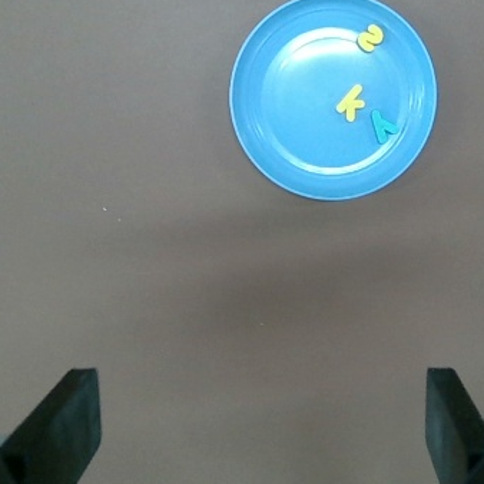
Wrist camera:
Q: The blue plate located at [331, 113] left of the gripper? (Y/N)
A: N
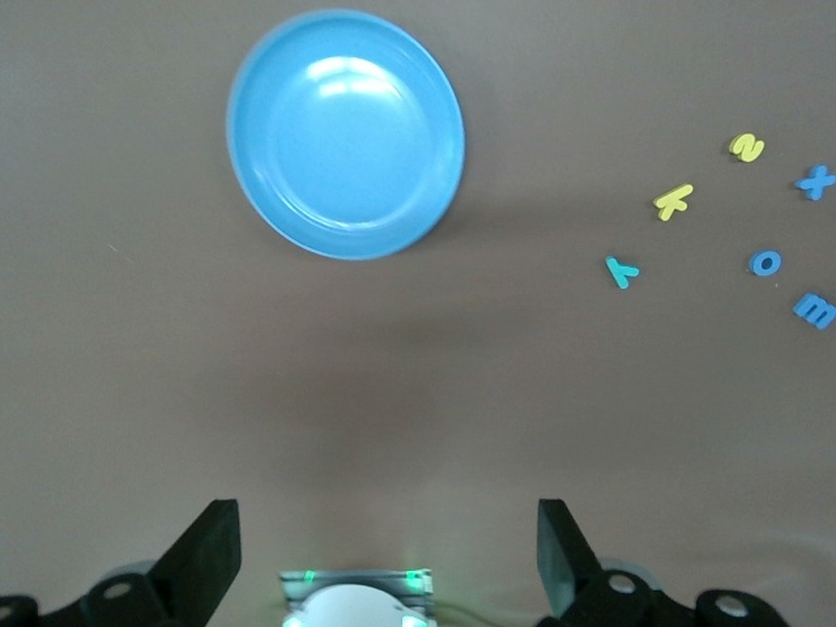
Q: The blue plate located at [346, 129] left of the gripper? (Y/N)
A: Y
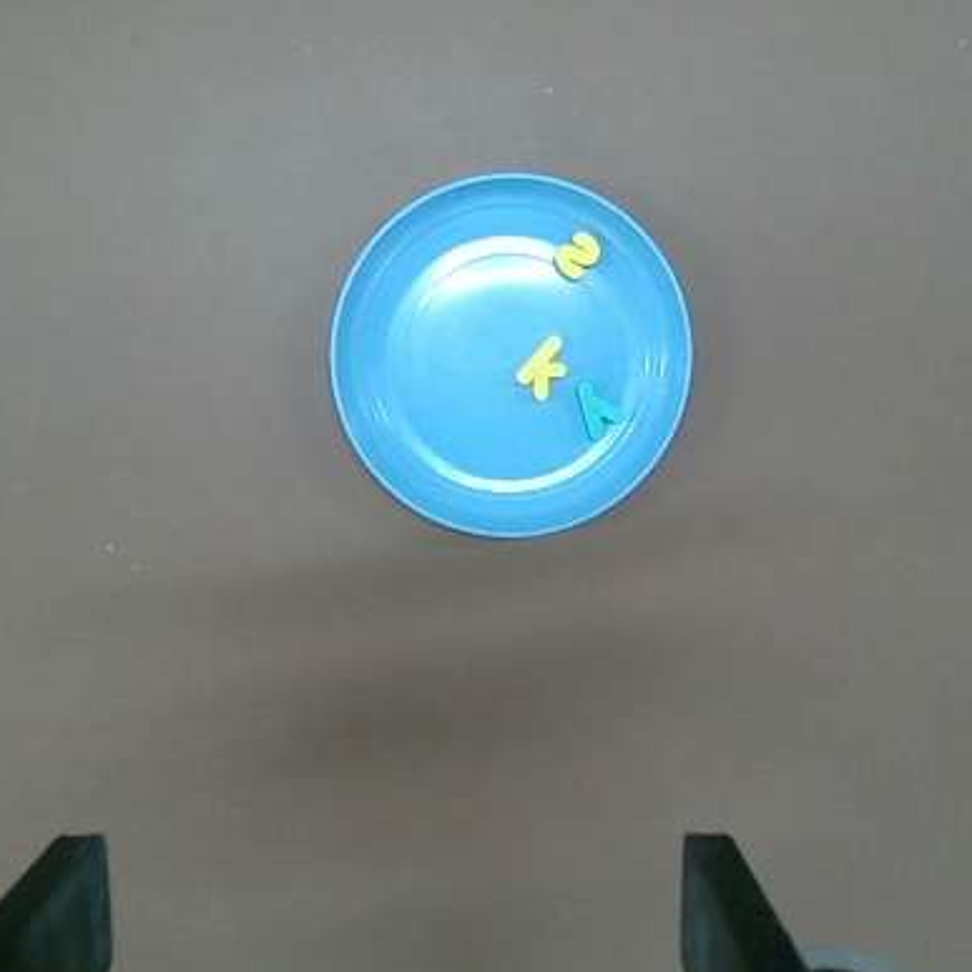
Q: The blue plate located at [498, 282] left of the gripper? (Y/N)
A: N
